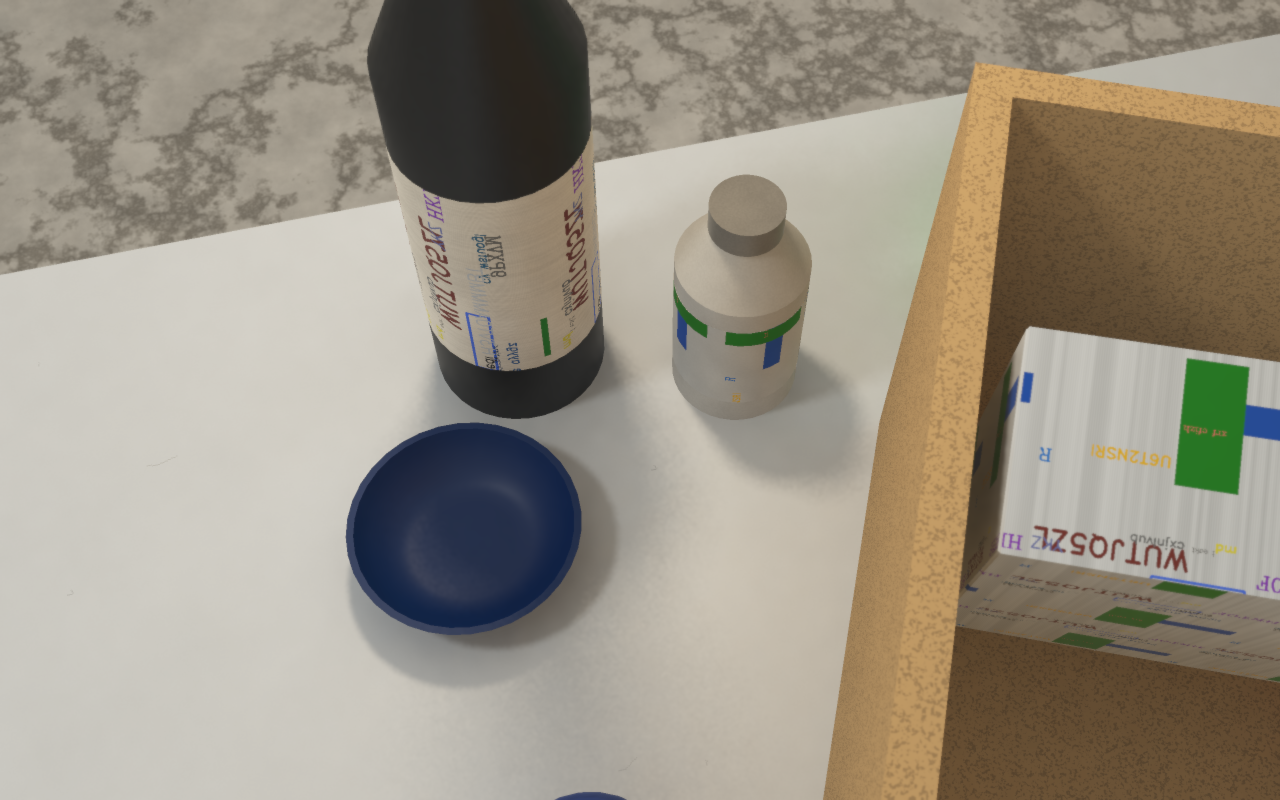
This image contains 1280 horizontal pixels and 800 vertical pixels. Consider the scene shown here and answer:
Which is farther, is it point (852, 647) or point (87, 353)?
point (87, 353)

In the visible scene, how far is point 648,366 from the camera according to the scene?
641 mm

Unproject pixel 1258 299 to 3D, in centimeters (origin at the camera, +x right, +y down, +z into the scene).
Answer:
(21.1, -3.4, 48.4)

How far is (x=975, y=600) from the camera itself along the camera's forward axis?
1.474ft

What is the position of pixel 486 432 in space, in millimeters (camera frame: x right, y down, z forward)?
(-65, 14, 599)

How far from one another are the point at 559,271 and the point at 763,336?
88 mm

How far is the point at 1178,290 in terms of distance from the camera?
488 mm

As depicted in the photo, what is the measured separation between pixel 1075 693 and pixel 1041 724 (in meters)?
0.020

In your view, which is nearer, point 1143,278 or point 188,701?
point 1143,278

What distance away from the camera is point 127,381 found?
64.0 centimetres

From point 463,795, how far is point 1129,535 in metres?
0.289

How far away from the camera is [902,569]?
37.2 cm

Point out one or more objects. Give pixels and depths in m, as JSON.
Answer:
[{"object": "bowl", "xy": [463, 528], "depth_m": 0.596}]

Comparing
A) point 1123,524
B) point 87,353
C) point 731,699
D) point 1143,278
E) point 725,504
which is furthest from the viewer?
point 87,353

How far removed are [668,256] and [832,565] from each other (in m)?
0.174

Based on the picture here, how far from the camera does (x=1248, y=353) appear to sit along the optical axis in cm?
50.9

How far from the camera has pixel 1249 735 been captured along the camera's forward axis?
1.797 ft

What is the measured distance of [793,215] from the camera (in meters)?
0.685
